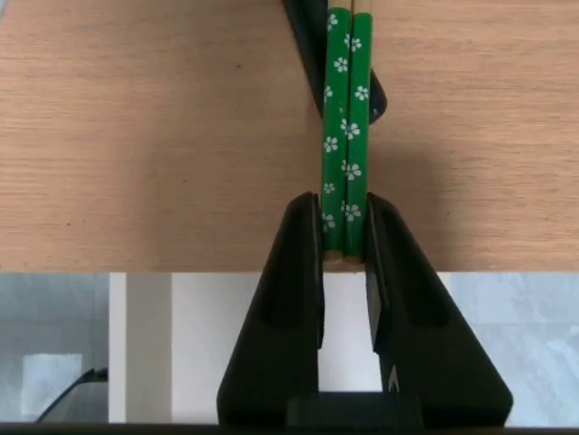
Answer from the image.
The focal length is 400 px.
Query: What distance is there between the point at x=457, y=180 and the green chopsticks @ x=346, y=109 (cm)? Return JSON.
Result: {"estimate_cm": 4.5}
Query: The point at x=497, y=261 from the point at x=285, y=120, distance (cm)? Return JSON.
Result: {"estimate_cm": 8.6}
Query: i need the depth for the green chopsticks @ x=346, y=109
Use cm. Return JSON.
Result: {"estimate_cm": 12.1}
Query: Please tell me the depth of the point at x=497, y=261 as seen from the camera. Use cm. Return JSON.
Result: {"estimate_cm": 12.8}
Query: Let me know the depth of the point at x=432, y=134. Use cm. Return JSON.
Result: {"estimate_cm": 13.1}
